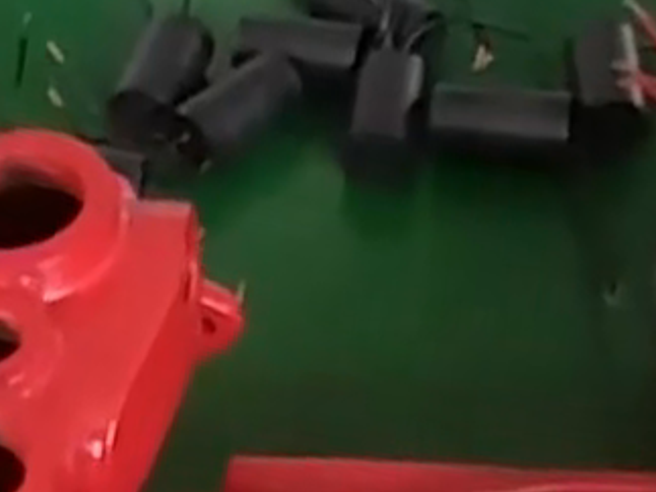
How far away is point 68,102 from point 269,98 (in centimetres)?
8.5

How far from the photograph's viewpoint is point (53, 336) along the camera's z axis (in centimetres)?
30.2

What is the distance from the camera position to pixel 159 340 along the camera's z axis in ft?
1.023

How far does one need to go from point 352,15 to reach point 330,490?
0.326 m

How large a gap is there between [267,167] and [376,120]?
61mm

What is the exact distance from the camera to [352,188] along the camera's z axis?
643 mm

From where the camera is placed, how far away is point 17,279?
30.8cm

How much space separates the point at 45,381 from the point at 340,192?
35.9 cm

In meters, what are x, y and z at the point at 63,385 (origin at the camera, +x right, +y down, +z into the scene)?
(-0.052, 0.027, 0.296)

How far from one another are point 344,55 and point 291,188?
0.198 ft

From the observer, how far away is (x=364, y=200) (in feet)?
2.104

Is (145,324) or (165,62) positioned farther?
(165,62)

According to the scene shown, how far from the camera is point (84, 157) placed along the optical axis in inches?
12.85

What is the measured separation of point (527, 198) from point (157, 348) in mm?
337

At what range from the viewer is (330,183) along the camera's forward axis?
64.8 centimetres

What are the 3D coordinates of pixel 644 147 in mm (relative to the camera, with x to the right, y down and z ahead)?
(126, -39, 615)

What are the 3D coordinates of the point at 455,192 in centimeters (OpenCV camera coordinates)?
(5.3, -2.2, 63.5)

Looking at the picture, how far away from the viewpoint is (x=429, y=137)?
626mm

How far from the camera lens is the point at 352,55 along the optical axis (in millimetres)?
647
